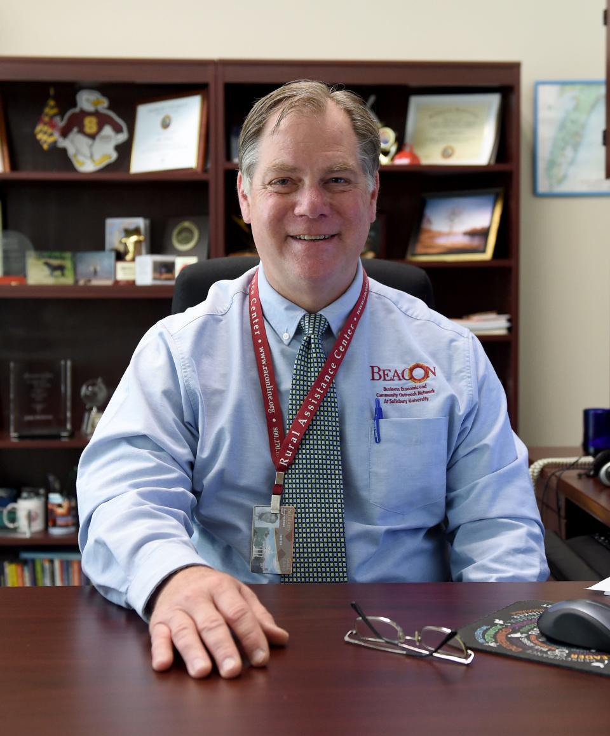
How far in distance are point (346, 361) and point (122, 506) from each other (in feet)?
1.59

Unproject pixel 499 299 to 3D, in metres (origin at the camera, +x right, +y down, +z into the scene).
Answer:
(0.83, -0.29, 3.51)

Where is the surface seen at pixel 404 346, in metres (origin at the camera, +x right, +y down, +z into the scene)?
(0.18, -0.04, 1.47)

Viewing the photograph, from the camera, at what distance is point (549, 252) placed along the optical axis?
3625 millimetres

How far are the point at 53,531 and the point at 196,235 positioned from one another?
4.43 feet

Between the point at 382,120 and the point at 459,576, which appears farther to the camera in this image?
the point at 382,120

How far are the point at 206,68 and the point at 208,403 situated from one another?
7.50 feet

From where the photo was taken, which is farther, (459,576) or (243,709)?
(459,576)

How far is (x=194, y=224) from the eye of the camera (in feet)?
11.5

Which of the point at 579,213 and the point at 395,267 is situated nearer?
the point at 395,267

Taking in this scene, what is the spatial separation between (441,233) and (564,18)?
1.11 m

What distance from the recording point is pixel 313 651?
805 millimetres

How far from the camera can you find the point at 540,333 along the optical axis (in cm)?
365

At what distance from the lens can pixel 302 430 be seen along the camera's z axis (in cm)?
131

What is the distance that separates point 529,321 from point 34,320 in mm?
2167

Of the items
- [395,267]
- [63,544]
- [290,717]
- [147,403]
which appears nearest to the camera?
[290,717]

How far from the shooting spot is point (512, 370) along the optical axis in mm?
3348

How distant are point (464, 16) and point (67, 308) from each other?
2.13 meters

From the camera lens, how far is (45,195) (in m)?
3.57

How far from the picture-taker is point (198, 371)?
4.53ft

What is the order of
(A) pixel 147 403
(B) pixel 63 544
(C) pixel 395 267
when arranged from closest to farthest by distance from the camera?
(A) pixel 147 403 → (C) pixel 395 267 → (B) pixel 63 544

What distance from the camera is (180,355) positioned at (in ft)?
4.53

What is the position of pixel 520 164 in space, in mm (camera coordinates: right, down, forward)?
(887, -837, 3396)
